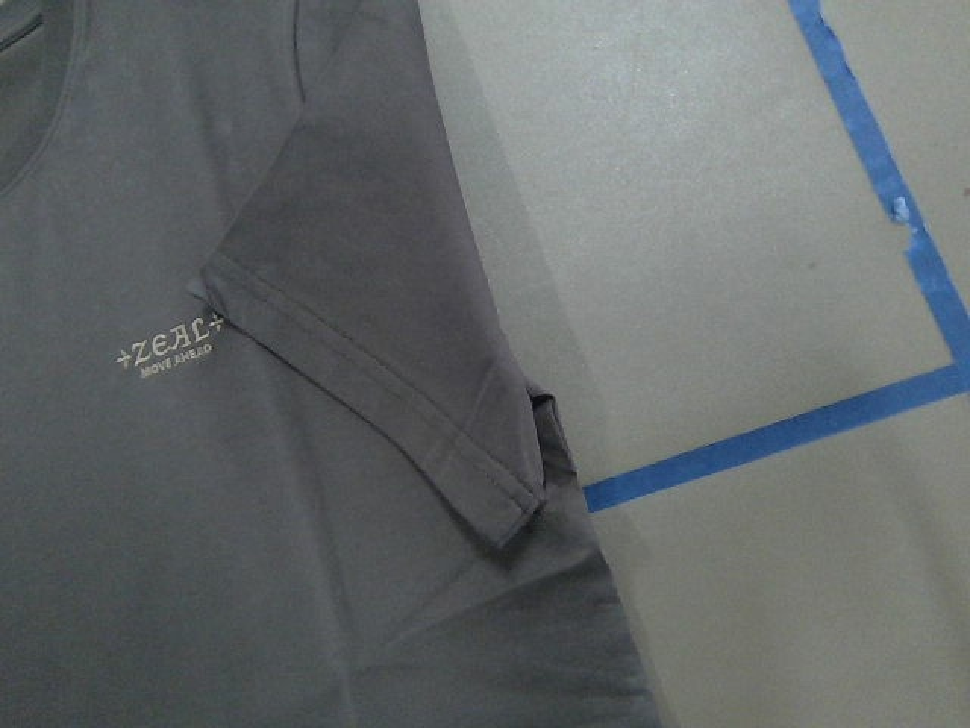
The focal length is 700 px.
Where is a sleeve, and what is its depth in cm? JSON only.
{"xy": [344, 266], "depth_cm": 28.9}
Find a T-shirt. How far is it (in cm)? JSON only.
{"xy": [294, 501], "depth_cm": 27.9}
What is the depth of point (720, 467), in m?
0.246
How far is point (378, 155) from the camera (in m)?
0.291
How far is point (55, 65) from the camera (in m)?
0.336
